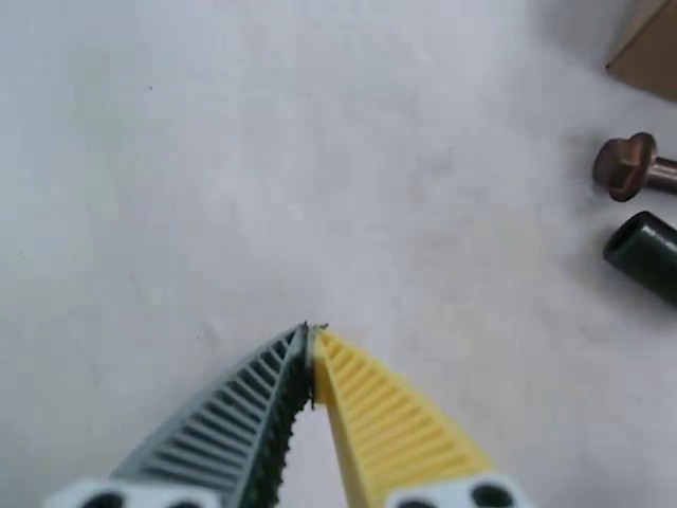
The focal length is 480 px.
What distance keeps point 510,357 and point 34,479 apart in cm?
16.0

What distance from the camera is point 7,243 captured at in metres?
0.171

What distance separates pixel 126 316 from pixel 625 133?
0.178m

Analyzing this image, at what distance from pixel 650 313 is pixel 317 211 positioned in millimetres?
110

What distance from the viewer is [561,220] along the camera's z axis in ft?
0.511

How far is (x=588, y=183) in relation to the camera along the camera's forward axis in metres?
0.157

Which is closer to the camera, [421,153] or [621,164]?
[621,164]

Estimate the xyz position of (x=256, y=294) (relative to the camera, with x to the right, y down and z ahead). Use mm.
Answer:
(-27, 13, 160)

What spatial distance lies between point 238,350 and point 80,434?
0.059 m

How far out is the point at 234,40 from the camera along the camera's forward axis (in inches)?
6.92

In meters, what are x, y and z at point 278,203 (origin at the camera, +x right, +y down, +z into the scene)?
(-0.021, -0.018, 0.164)

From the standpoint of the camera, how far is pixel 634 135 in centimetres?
14.6

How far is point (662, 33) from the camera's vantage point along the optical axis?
134mm

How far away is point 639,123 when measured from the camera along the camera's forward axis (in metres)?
0.159

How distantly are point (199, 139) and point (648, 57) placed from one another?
14.7 cm

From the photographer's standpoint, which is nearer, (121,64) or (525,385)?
(525,385)

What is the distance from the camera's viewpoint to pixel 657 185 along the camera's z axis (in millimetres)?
148

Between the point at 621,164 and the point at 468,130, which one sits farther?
the point at 468,130

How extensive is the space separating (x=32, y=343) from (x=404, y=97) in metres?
0.154

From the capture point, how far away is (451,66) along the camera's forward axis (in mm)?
167

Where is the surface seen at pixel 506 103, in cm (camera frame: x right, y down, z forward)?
(5.7, -5.2, 16.4)
